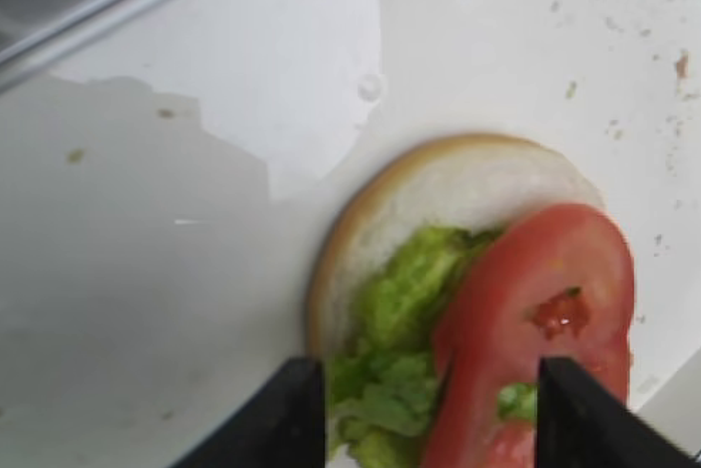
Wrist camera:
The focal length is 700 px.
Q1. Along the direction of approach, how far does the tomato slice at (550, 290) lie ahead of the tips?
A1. Still 4.6 cm.

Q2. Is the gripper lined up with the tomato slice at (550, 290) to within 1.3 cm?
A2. No.

